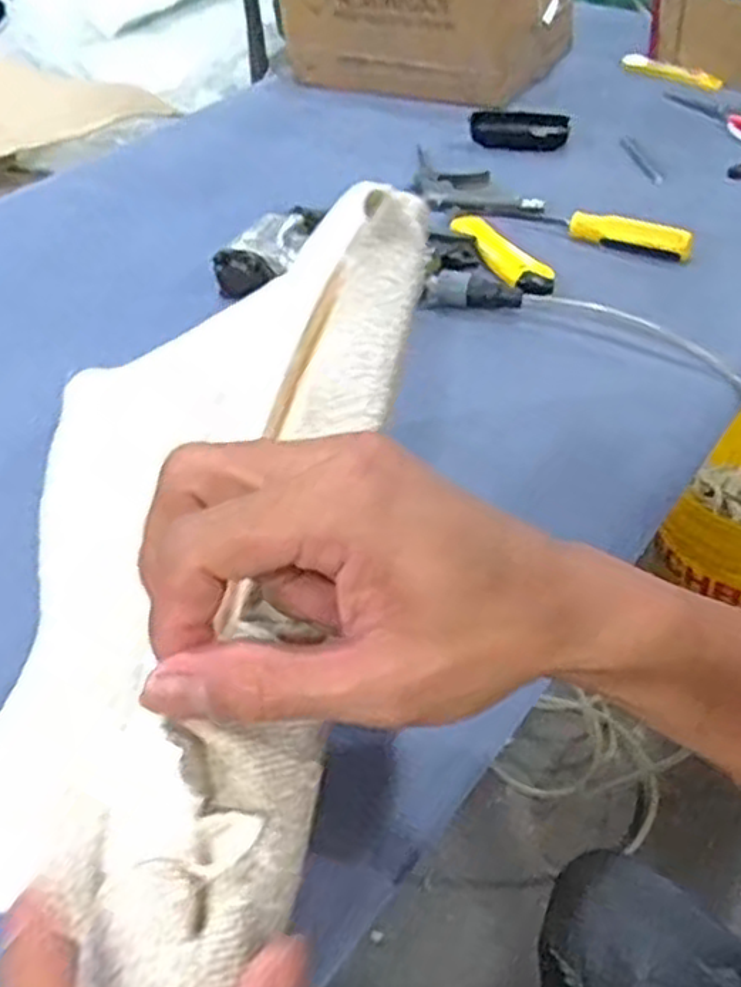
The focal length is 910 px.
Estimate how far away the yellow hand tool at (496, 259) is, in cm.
81.8
